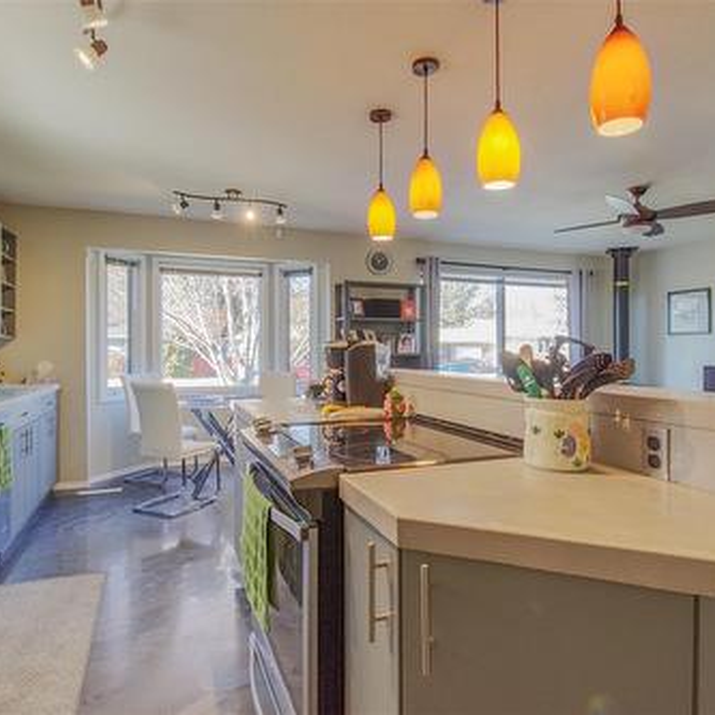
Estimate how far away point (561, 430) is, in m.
1.19
